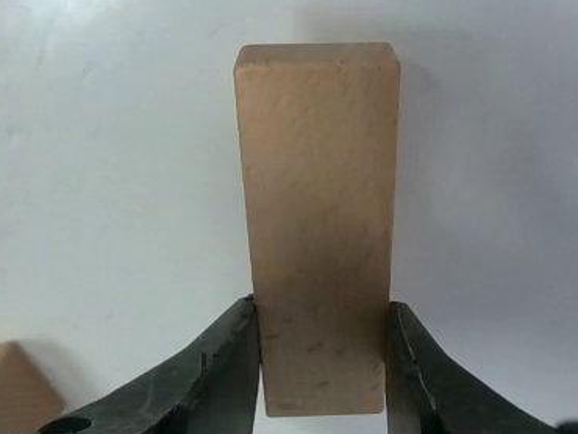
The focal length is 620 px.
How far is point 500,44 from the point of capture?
0.142m

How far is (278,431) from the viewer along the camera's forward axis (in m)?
0.210

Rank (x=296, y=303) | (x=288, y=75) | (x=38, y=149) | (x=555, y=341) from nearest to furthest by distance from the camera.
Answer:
(x=288, y=75) < (x=296, y=303) < (x=38, y=149) < (x=555, y=341)

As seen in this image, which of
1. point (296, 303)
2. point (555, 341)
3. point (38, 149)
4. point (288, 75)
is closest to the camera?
point (288, 75)

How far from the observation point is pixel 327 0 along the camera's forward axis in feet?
0.460

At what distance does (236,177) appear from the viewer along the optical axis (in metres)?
0.163

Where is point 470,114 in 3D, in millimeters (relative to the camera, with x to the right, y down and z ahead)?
(46, -26, 151)

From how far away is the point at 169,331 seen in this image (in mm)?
190

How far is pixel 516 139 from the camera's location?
154 mm

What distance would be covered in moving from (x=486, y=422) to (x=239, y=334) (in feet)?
0.185

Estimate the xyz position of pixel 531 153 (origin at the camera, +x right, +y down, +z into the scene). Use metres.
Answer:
(0.063, -0.017, 0.155)

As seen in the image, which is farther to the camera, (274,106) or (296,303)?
(296,303)

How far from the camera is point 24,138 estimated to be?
0.161 metres

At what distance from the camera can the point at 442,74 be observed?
0.481 ft

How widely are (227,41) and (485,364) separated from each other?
0.411 feet

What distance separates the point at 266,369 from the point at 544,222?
0.086 metres

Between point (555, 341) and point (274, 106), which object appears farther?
point (555, 341)

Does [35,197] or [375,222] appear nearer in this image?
[375,222]

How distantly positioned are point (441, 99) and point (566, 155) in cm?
3.7

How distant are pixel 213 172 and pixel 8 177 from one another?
0.175 ft

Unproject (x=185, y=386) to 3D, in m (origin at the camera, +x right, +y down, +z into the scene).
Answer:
(-0.015, 0.025, 0.092)

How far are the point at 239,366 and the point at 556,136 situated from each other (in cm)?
9.9

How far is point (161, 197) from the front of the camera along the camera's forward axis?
0.167 metres
